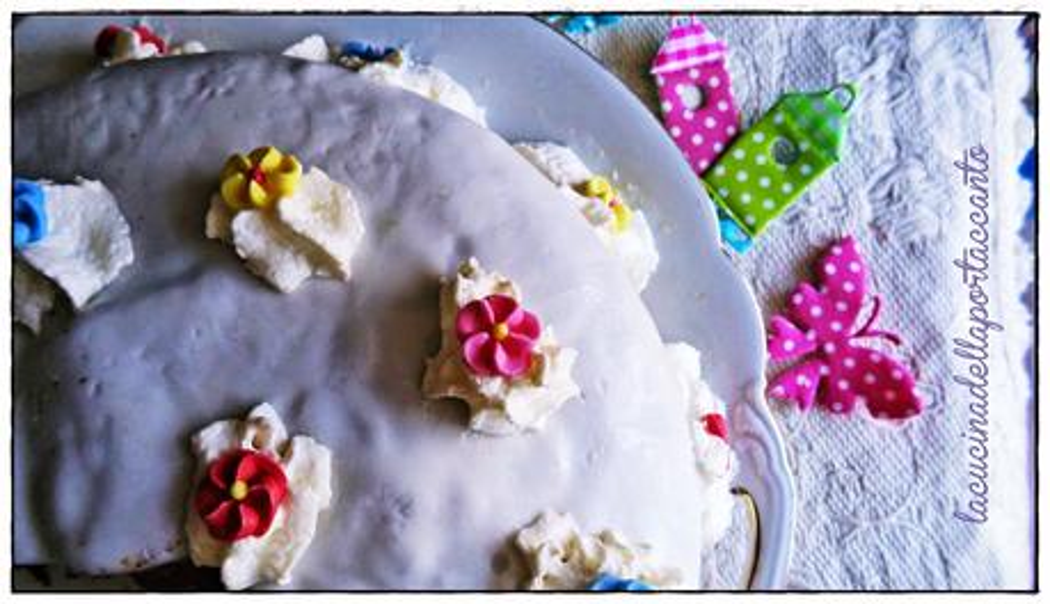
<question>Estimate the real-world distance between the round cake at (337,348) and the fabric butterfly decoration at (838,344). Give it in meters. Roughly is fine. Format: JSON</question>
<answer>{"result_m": 0.19}</answer>
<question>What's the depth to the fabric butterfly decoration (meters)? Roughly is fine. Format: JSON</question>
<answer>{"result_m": 0.55}</answer>
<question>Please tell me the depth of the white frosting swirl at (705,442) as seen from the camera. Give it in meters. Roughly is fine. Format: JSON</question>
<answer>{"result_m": 0.46}</answer>
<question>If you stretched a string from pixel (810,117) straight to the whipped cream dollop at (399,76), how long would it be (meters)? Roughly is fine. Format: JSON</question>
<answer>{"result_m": 0.16}</answer>
